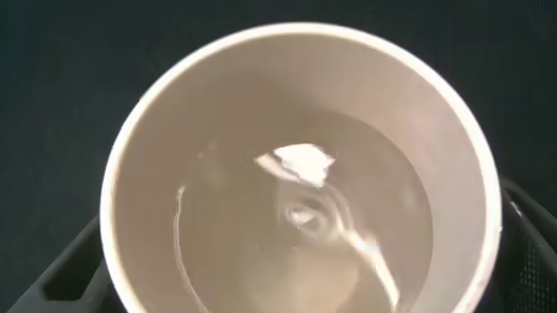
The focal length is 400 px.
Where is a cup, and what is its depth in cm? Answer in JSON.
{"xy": [279, 69], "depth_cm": 9.6}
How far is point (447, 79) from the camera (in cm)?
19.0
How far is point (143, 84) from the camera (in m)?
0.199
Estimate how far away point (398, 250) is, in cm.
11.4
